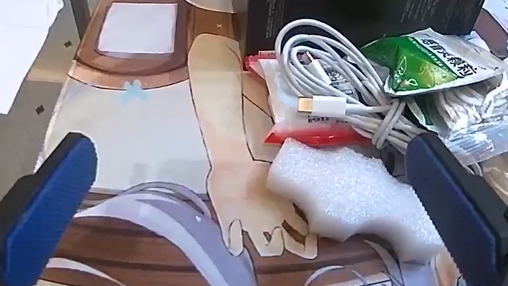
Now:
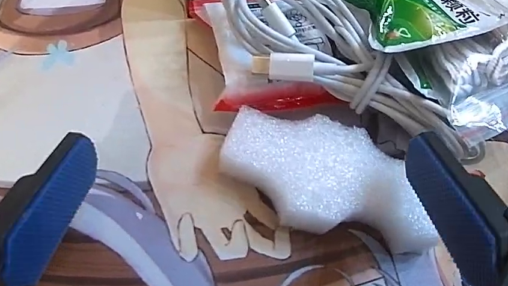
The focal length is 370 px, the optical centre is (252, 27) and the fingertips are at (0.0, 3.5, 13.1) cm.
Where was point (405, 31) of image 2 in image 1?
[413, 81]
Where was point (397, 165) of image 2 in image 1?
[406, 188]
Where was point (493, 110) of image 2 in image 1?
[485, 141]
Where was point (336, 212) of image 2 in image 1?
[356, 218]
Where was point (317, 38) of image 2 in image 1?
[348, 90]
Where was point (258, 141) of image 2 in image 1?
[298, 163]
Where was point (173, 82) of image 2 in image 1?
[230, 120]
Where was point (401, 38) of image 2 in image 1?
[409, 86]
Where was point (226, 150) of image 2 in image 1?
[272, 170]
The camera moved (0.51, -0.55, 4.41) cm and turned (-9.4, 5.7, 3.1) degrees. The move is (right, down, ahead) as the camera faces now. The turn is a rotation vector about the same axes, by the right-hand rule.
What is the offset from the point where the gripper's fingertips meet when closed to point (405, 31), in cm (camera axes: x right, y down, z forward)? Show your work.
Same point in image 1: (413, 81)
Lens distortion: too large to triangulate
Depth ≈ 13.6 cm
Right of the camera ≈ 6.0 cm
Down from the camera ≈ 0.1 cm
From the fingertips = (right, down, depth) - fingertips = (6.0, 0.1, 13.6) - (0.0, 3.5, 13.1) = (6.0, -3.4, 0.5) cm
Would the fingertips close on that exact spot? no
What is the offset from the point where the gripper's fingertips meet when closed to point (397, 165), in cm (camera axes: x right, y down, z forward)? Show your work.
Same point in image 1: (406, 188)
Lens distortion: too large to triangulate
Depth ≈ 12.4 cm
Right of the camera ≈ 5.4 cm
Down from the camera ≈ 5.1 cm
From the fingertips = (right, down, depth) - fingertips = (5.4, 5.1, 12.4) - (0.0, 3.5, 13.1) = (5.4, 1.6, -0.7) cm
Would the fingertips close on that exact spot? no
